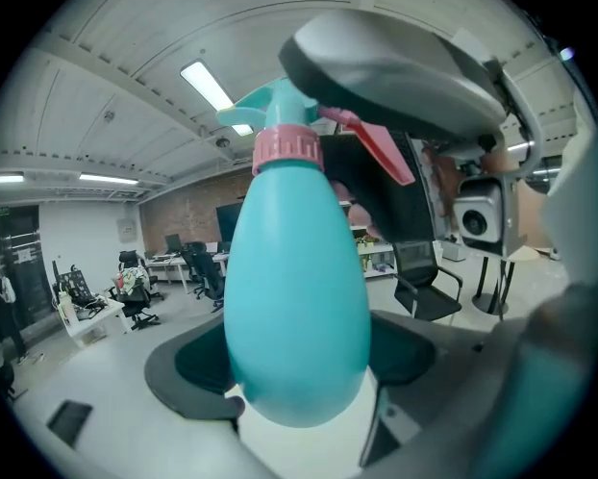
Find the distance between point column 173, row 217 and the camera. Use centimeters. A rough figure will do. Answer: 312
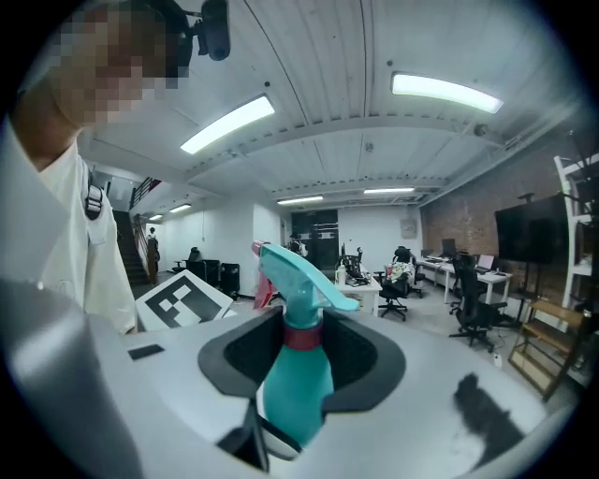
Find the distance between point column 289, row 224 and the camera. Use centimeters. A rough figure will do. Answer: 526
